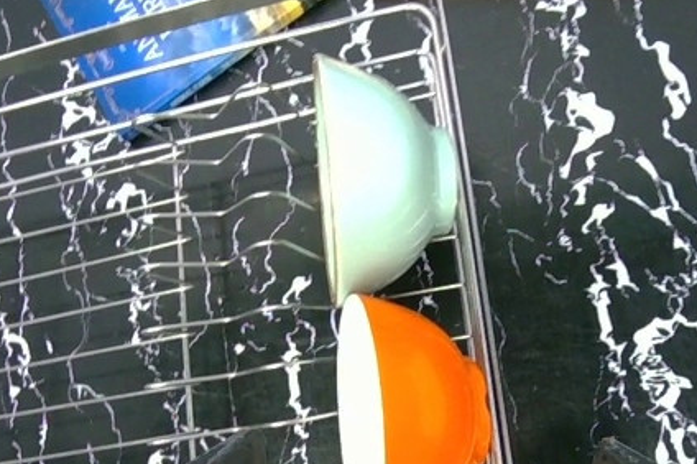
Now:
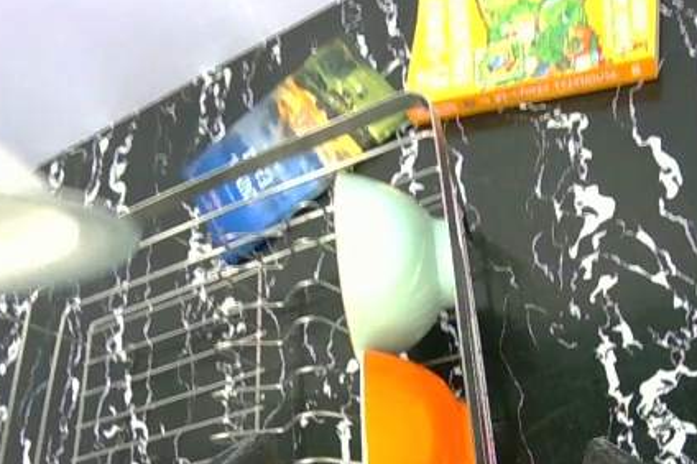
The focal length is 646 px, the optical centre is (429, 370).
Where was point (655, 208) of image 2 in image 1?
[658, 129]
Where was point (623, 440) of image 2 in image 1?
[615, 391]
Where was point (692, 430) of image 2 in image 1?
[687, 385]
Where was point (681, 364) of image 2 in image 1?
[678, 313]
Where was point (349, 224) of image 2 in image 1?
[342, 134]
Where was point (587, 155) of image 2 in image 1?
[583, 53]
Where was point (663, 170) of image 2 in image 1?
[669, 84]
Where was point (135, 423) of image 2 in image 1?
[9, 337]
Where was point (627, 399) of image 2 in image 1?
[620, 346]
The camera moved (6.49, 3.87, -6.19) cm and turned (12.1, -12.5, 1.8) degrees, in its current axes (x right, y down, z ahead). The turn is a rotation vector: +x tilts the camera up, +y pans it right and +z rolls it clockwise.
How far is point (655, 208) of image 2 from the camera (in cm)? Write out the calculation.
In image 1: (658, 129)
Lens distortion: small
Without the rotation = (658, 129) rotated by (-12.1, 12.5, -1.8) degrees = (807, 249)
Disparity in x = 807 - 655 = 152 px
Pixels from centre = 807 - 429 = 378 px
Depth = (focal length × move right - pixels from centre × move ahead) / disparity = (646 × 6.49 - 378 × (-6.19)) / 152 = (4192.54 - (-2339.82)) / 152 = 6532.36 / 152 = 43.0 cm
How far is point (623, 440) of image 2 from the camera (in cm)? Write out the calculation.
In image 1: (615, 391)
Lens distortion: small
Without the rotation = (615, 391) rotated by (-12.1, 12.5, -1.8) degrees = (793, 531)
Disparity in x = 793 - 623 = 170 px
Pixels from centre = 793 - 429 = 364 px
Depth = (focal length × move right - pixels from centre × move ahead) / disparity = (646 × 6.49 - 364 × (-6.19)) / 170 = (4192.54 - (-2253.16)) / 170 = 6445.7 / 170 = 37.9 cm
